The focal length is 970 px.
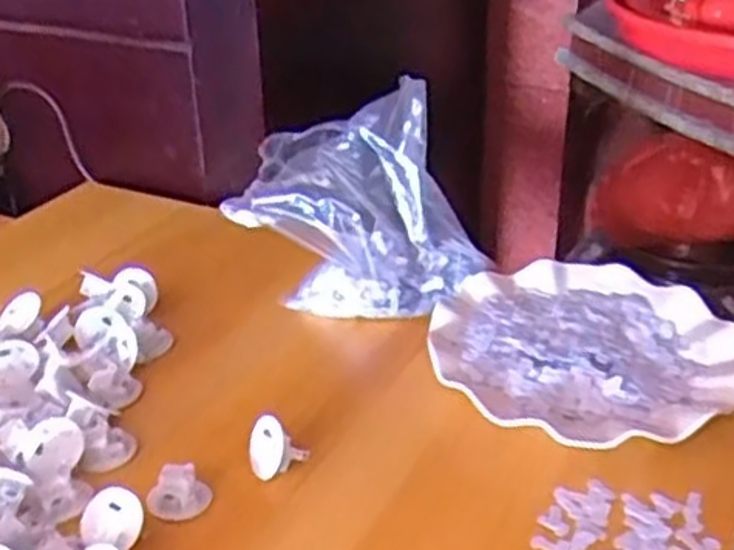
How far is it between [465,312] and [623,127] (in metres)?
0.71

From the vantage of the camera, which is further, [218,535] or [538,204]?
[538,204]

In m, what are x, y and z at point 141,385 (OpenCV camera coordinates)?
(-0.137, 0.067, 0.588)

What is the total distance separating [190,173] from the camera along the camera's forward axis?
2.802 ft

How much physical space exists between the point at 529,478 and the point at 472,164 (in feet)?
2.80

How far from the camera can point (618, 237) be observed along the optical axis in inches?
47.64

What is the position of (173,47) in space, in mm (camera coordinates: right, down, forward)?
(-159, -187, 794)

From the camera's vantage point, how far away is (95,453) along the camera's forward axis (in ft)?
1.72

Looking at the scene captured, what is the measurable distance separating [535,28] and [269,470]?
850mm

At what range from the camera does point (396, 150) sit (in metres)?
0.66

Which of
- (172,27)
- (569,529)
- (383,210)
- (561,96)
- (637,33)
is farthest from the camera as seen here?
(561,96)

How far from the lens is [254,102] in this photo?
2.598 ft

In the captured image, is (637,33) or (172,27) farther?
(637,33)

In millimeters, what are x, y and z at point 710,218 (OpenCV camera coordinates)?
(382, -63, 1095)

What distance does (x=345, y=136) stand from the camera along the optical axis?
0.66 meters

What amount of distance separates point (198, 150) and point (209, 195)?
0.144 feet

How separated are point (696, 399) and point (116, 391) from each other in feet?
1.10

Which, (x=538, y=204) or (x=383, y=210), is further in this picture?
(x=538, y=204)

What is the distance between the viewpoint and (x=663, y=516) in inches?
19.51

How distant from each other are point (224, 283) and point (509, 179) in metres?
0.70

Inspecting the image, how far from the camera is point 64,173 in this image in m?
0.93

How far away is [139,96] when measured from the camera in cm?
83.0

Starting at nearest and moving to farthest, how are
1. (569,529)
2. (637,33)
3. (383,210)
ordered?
(569,529), (383,210), (637,33)
